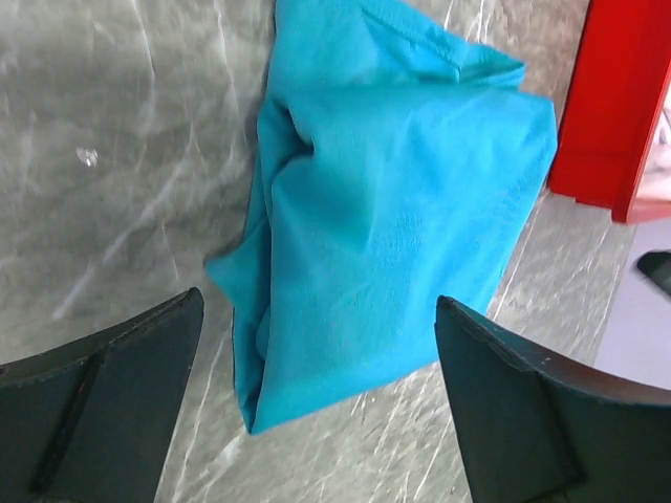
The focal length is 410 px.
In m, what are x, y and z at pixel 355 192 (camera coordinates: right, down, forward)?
(0.010, -0.028, 0.184)

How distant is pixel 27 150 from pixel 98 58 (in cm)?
4.2

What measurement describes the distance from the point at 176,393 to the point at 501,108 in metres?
0.233

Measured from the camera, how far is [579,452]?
6.2cm

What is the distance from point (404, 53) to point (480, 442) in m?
0.202

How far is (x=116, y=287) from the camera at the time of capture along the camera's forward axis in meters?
0.176

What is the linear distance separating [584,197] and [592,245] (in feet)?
0.679

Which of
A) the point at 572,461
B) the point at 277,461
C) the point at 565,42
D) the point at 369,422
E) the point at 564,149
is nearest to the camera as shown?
the point at 572,461

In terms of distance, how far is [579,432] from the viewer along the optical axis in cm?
6.1

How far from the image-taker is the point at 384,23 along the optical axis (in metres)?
0.212

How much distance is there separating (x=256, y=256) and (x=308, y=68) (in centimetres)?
9.2

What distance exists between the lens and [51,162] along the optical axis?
149 millimetres

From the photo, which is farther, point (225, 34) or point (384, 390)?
point (384, 390)

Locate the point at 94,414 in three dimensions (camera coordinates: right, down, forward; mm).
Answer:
(-49, 33, 84)

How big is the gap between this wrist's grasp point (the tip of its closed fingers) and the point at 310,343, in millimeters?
57

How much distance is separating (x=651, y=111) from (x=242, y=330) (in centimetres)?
35.7

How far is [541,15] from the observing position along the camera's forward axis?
1.052 feet

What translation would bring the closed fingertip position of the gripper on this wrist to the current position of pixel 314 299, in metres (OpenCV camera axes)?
(-0.004, 0.004, 0.045)

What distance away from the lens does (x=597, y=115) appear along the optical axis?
36.2cm

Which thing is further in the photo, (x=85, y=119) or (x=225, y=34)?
(x=225, y=34)

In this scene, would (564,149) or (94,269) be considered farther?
(564,149)

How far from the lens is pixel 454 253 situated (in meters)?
0.263

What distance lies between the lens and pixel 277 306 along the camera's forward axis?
187 millimetres

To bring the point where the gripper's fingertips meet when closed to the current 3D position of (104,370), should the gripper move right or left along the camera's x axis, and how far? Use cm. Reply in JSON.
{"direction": "left", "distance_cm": 4.3}

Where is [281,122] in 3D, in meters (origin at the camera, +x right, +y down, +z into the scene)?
(-0.023, -0.057, 0.176)

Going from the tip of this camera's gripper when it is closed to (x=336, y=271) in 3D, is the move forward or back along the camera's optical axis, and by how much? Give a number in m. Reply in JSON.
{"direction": "forward", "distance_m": 0.050}

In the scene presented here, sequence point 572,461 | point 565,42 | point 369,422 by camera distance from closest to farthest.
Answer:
1. point 572,461
2. point 369,422
3. point 565,42
